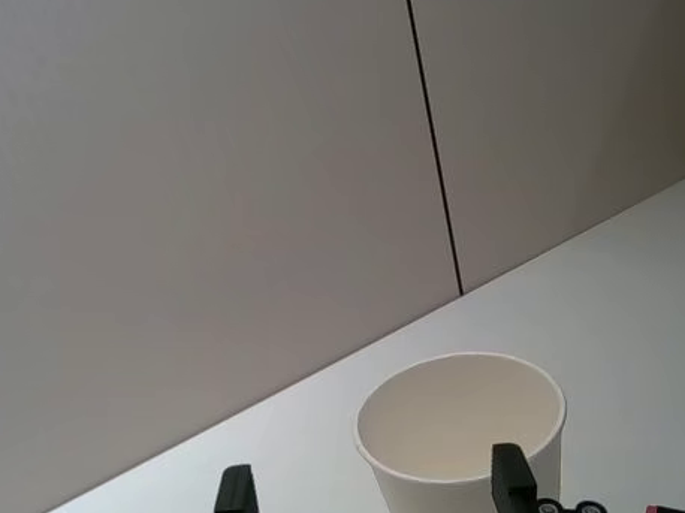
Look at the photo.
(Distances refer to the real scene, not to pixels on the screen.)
The distance from pixel x=138, y=335 to pixel x=663, y=376 is 38 centimetres.
The distance from pixel x=473, y=328 to pixel x=531, y=340 is 6 centimetres.
The distance from pixel x=497, y=118 to pixel x=340, y=344 is 26 centimetres.
The depth at pixel x=663, y=376 is 41 centimetres.
